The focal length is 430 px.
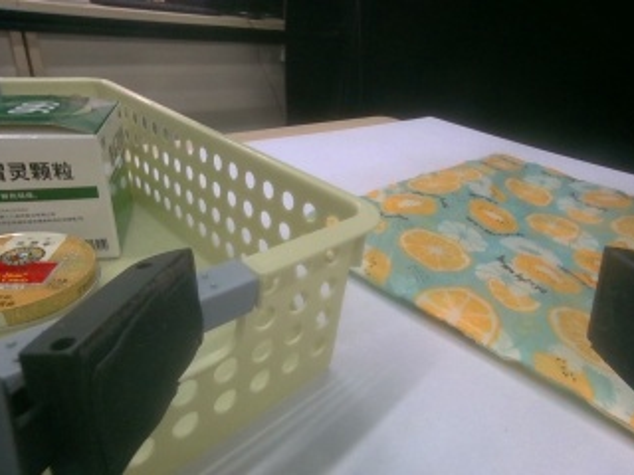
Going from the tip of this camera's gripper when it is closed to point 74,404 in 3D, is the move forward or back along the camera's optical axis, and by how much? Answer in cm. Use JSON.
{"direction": "back", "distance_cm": 5.6}

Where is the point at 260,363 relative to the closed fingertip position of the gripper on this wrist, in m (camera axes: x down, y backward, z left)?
(0.039, -0.050, 0.040)

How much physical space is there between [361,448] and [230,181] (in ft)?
0.477

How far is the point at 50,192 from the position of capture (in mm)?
240

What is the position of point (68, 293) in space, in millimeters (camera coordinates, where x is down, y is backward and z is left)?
(26, -205, 113)

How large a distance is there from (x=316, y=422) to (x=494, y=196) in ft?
1.004

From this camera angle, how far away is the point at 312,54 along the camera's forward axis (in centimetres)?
162.7

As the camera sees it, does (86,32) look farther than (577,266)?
Yes

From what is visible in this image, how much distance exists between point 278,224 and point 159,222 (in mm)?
137

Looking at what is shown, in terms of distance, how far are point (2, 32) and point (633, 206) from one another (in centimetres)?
150.8

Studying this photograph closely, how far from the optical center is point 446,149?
562 mm

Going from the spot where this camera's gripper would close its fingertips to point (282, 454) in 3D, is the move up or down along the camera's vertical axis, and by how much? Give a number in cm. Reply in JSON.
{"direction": "down", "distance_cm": 7.5}

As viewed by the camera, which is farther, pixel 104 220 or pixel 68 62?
pixel 68 62

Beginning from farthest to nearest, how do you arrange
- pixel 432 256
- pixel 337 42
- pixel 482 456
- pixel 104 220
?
pixel 337 42, pixel 432 256, pixel 104 220, pixel 482 456

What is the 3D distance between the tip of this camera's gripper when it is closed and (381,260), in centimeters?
16.9

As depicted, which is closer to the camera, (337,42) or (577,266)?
(577,266)

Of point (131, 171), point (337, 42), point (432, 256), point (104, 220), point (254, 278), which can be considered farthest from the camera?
point (337, 42)

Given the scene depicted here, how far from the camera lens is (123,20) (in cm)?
138.8

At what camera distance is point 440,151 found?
0.553m

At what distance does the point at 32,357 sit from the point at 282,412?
14.1cm

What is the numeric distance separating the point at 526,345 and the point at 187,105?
1.628 meters

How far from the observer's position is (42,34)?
4.301 ft

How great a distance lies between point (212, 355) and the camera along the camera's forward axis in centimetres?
14.5

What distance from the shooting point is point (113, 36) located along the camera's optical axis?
1.412m

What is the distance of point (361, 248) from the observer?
17.1cm

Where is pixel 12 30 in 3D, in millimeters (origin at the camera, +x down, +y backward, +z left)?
(-560, -1229, 817)

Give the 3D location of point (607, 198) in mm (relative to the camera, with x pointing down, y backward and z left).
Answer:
(-40, -420, -301)
